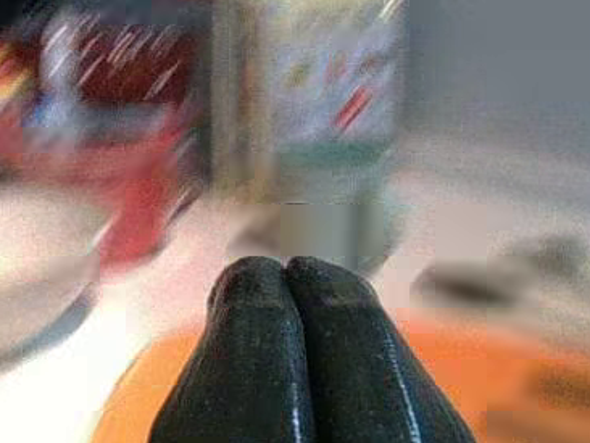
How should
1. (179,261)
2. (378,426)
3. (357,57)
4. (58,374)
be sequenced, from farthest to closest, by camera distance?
(357,57)
(179,261)
(58,374)
(378,426)

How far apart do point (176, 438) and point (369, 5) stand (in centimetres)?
55.0

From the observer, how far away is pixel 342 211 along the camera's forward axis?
1.402 feet

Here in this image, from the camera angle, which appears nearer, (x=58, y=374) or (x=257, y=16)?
(x=58, y=374)

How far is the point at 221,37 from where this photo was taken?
560 millimetres

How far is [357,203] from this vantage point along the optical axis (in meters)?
0.425

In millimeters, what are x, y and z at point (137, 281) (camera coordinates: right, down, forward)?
(-111, 42, 449)

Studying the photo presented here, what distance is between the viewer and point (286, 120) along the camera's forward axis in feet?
1.803

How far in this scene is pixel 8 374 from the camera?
32.9 centimetres

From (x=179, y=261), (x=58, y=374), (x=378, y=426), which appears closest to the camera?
(x=378, y=426)

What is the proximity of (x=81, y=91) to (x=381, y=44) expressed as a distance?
0.864 feet

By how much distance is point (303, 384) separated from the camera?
67 millimetres

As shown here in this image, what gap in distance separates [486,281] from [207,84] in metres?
0.306

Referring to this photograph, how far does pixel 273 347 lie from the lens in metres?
0.068

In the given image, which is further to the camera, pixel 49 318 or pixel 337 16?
pixel 337 16

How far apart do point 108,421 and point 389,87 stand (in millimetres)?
430

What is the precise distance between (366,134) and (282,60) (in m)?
0.121

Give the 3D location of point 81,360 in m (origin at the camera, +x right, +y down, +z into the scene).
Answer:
(-0.117, 0.076, 0.344)

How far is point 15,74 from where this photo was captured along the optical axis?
1.647ft

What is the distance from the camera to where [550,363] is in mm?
321

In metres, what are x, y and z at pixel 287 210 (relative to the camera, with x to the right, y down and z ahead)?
(-0.006, -0.007, 0.443)

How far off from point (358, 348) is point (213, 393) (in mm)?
17

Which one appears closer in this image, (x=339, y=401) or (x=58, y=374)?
(x=339, y=401)
